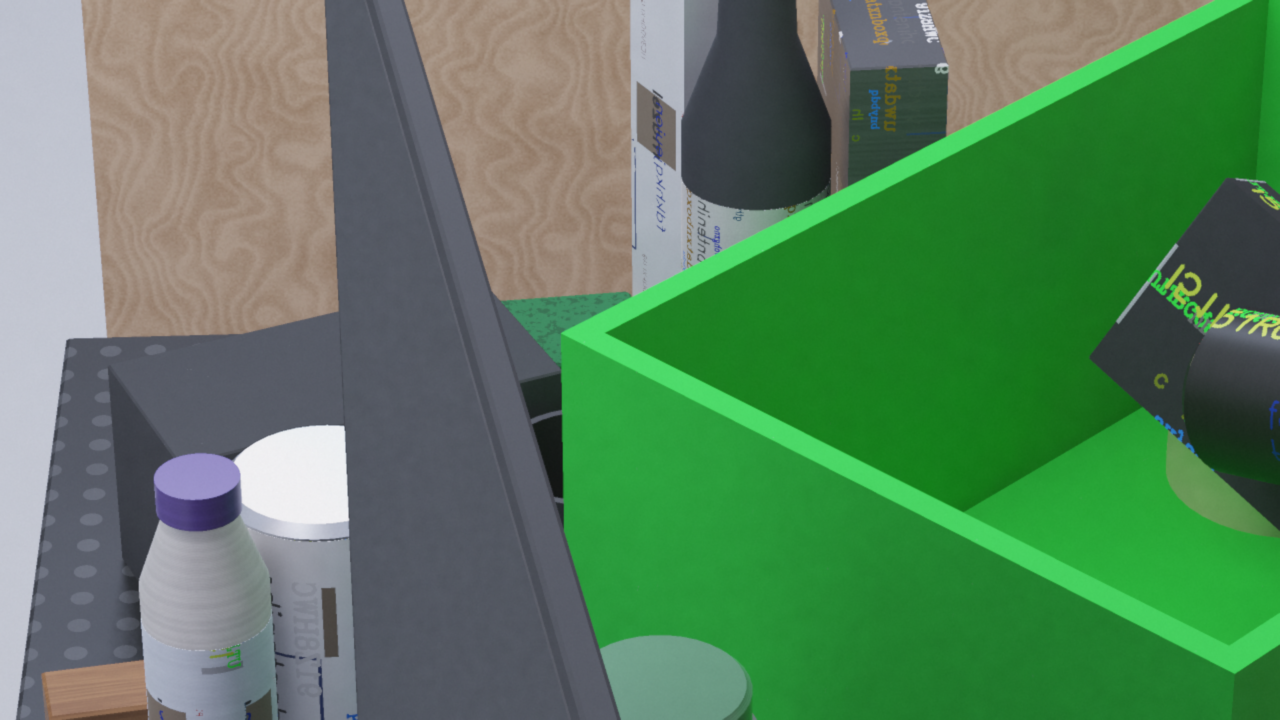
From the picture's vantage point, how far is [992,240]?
1738mm

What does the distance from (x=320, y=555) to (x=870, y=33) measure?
336mm

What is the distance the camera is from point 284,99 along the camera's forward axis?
7.153 ft

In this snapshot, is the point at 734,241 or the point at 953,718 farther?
the point at 734,241

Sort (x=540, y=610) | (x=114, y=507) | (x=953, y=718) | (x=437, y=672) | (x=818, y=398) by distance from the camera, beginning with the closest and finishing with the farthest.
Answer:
(x=540, y=610)
(x=437, y=672)
(x=953, y=718)
(x=818, y=398)
(x=114, y=507)

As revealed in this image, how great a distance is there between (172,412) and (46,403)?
1716mm

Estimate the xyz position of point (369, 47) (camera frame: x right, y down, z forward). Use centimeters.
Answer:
(-7.1, -8.2, 118.8)

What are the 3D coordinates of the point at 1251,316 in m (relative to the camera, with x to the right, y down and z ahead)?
(0.225, -0.016, 1.656)

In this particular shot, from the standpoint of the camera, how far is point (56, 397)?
11.146ft

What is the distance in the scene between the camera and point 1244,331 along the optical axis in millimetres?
1647

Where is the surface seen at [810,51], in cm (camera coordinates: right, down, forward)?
(8.2, -14.9, 217.9)

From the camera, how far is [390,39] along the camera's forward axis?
1.150m

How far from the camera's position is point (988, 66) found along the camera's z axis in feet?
7.176

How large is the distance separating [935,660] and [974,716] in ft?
0.075

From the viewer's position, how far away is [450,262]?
1.052 meters

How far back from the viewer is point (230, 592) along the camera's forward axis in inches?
61.52

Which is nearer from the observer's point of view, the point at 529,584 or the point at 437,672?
the point at 529,584

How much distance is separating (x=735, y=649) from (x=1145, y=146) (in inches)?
12.87

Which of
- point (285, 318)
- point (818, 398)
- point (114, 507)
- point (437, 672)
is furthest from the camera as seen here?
point (285, 318)

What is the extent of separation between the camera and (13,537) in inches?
127.23

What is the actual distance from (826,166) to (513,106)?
0.426 meters

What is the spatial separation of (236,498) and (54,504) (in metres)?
0.268
